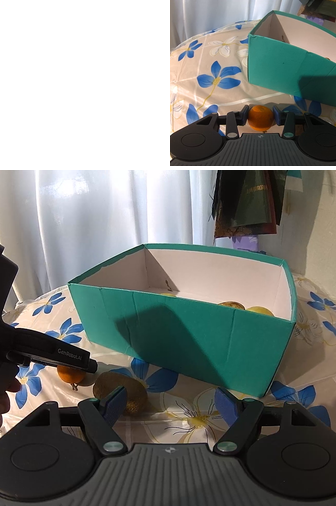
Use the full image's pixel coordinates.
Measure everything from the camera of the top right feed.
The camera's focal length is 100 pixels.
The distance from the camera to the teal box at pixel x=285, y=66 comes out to 13.1 centimeters.
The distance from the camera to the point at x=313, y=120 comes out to 7.5 centimeters.
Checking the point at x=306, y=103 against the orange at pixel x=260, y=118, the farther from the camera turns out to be the point at x=306, y=103.
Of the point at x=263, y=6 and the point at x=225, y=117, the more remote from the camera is the point at x=263, y=6.
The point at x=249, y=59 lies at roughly 14.7 centimeters from the camera.
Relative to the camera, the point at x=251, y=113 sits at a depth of 12.5 centimeters.
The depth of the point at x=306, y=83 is 14.2 centimeters.
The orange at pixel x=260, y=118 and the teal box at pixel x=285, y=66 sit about 8.0 centimeters from each other.
